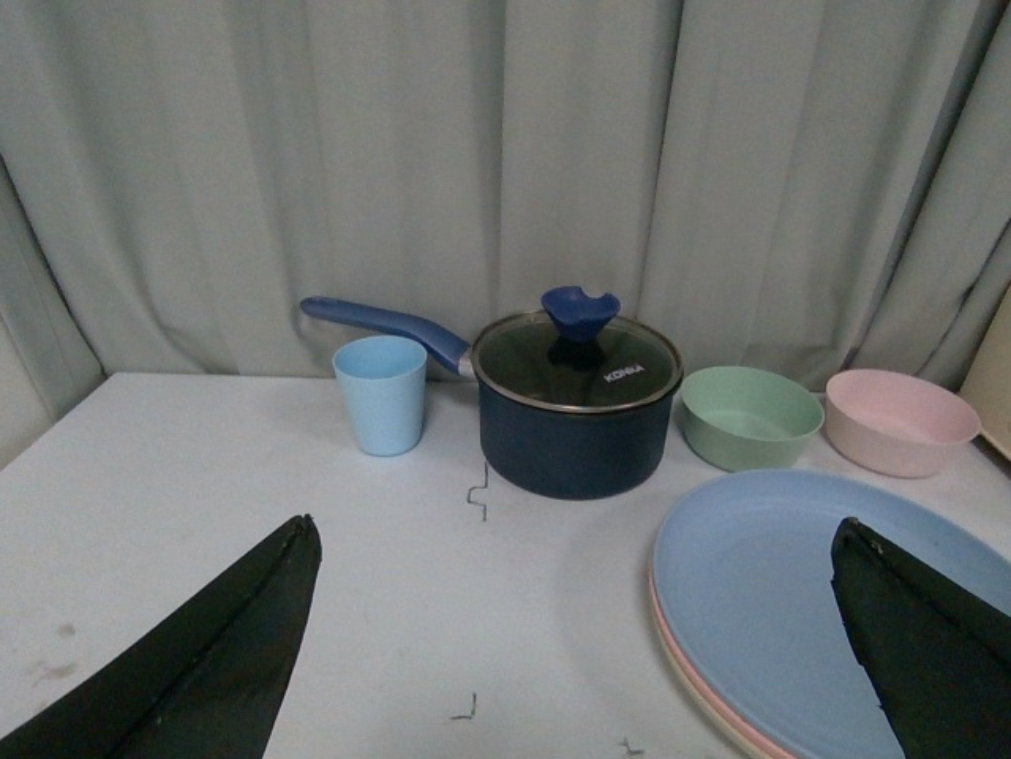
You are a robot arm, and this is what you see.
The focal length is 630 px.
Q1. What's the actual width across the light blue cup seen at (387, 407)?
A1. 6.4 cm

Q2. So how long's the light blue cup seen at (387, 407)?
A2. 10.3 cm

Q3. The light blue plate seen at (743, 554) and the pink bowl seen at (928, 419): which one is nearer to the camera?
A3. the light blue plate

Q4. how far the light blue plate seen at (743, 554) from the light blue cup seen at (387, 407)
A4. 28.8 cm

